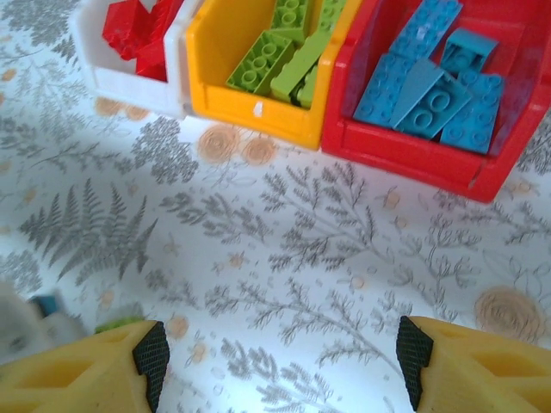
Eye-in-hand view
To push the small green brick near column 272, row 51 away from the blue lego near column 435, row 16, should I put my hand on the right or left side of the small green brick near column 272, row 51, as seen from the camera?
right
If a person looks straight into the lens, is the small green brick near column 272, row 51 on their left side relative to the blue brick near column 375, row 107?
no
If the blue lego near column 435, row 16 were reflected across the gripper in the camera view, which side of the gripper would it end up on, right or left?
left
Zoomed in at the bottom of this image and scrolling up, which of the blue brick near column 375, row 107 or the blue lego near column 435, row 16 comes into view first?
the blue brick
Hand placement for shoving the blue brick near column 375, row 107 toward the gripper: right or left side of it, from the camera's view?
right
